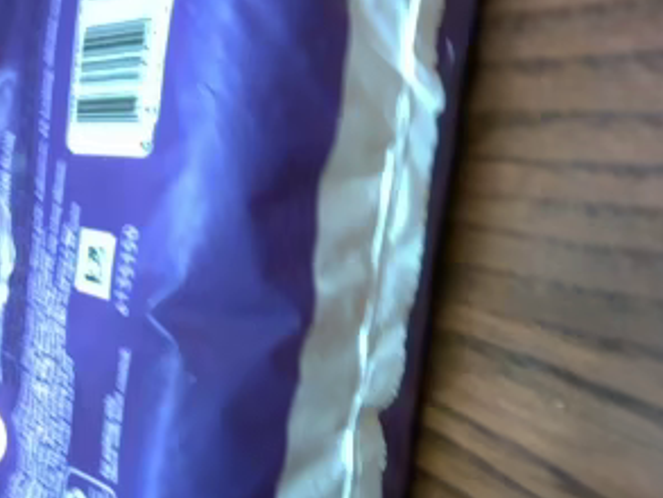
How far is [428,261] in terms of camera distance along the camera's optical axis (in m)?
0.118

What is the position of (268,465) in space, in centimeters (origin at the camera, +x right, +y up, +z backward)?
(-0.8, -2.8, -9.4)

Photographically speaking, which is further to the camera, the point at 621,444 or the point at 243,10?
the point at 621,444

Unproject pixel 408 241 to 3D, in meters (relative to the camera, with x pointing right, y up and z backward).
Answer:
(0.010, 0.001, -0.107)

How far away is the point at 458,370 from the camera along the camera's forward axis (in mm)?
124

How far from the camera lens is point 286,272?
0.093 m

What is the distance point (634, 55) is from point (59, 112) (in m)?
0.080

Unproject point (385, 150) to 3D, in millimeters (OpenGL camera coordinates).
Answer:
(6, 13, -102)

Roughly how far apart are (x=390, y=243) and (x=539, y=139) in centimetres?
3.1

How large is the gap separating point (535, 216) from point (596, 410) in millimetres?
29

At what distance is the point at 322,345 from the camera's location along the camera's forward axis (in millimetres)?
97

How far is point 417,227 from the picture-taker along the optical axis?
0.109m

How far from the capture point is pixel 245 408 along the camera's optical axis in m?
0.091

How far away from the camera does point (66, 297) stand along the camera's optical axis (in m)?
0.100

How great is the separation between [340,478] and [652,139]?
62 mm

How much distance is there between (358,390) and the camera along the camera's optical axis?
0.338 ft

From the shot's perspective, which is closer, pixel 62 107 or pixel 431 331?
pixel 62 107

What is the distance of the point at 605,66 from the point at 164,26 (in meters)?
0.063

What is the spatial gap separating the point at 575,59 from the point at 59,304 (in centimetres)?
8.3

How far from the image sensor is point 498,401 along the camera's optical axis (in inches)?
4.69

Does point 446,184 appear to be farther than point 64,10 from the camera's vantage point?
Yes
